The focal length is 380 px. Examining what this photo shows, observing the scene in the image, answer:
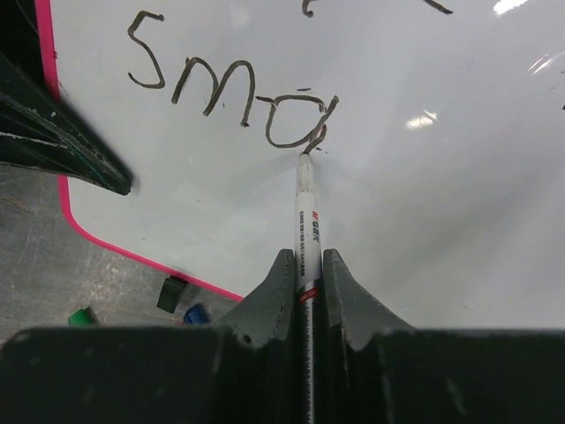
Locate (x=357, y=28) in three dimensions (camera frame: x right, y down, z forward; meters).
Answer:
(0.029, -0.069, 0.141)

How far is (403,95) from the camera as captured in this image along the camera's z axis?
153mm

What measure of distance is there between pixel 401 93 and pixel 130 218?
185 mm

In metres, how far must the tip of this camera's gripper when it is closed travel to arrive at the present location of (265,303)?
0.063

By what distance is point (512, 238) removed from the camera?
0.185 m

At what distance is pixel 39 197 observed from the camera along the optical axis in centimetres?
29.9

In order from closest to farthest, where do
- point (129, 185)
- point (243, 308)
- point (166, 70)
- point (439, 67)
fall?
point (243, 308), point (439, 67), point (166, 70), point (129, 185)

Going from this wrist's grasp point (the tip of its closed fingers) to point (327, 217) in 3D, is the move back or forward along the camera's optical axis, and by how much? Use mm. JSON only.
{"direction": "forward", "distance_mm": 60}

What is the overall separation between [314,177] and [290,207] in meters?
0.027

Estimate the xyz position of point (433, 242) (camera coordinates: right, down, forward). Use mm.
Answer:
(83, 17, 201)

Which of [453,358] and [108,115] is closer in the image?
[453,358]

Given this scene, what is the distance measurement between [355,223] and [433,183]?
0.159ft

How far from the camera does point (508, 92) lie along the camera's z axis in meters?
0.141

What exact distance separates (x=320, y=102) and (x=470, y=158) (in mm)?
71

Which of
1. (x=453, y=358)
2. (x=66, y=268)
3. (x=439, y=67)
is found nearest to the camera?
(x=453, y=358)

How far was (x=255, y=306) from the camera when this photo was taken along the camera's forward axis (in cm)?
8.7

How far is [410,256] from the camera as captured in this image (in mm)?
212

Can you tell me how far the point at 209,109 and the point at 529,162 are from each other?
0.146m

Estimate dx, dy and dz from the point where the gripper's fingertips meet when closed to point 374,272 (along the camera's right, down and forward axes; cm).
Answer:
(4.4, 1.9, 8.0)

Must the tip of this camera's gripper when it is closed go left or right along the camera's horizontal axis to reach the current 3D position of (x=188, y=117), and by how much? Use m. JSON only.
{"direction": "left", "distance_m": 0.057}

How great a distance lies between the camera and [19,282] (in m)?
0.294

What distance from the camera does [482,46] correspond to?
0.439ft

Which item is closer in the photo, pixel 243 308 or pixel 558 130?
pixel 243 308

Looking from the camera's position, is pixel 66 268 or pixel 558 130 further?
pixel 66 268

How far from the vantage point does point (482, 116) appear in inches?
5.90

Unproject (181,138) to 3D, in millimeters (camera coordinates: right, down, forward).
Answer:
(-51, -37, 199)

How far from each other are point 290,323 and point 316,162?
0.393 ft
